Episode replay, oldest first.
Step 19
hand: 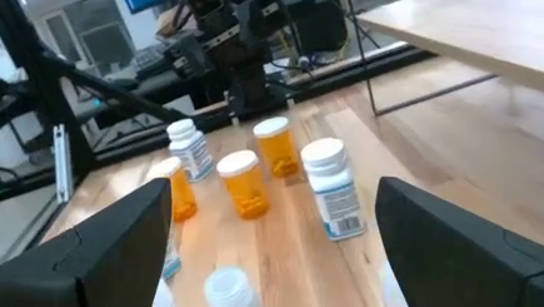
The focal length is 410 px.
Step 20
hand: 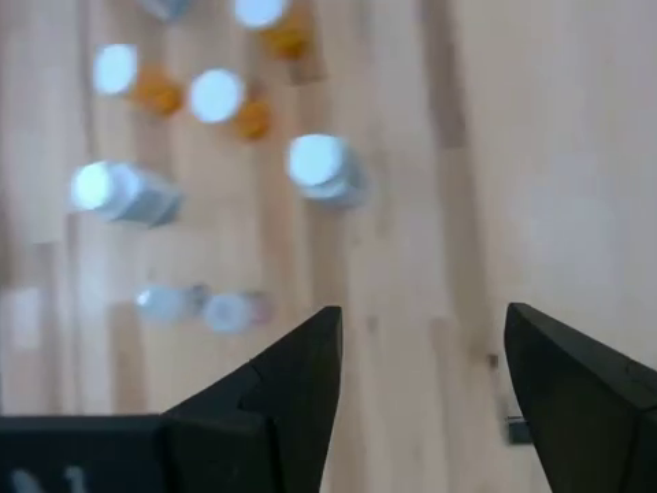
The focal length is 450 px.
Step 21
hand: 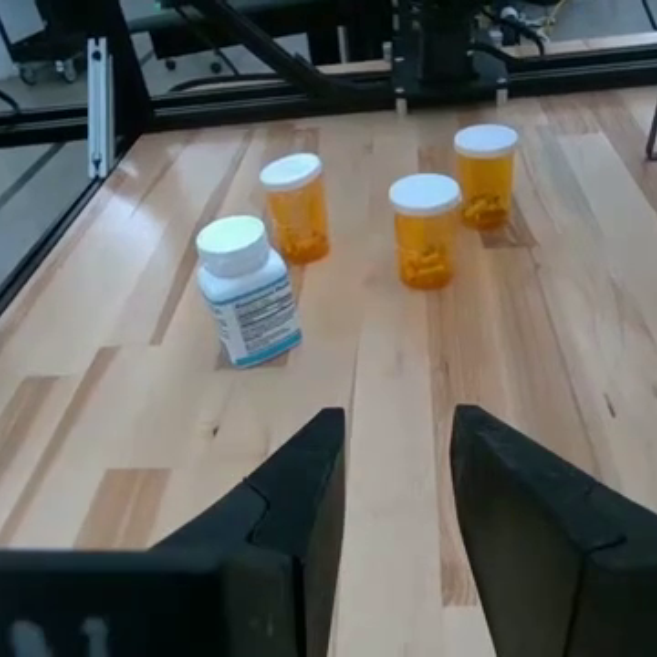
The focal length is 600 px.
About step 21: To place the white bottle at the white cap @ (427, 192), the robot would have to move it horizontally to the right in the image.
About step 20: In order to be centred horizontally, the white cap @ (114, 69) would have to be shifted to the right.
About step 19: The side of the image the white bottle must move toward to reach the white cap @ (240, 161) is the left.
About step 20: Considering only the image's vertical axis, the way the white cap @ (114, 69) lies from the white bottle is up.
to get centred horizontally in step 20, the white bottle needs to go right.
